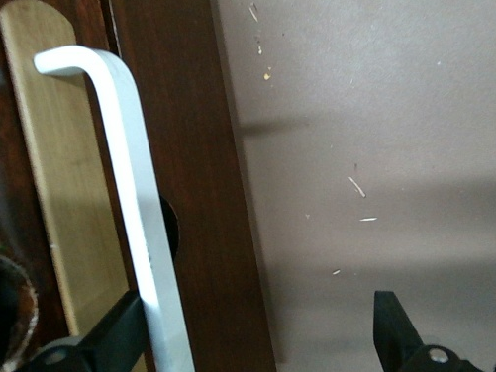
The white handle at (112, 79) sits 0.107 metres from the gripper's fingertips.
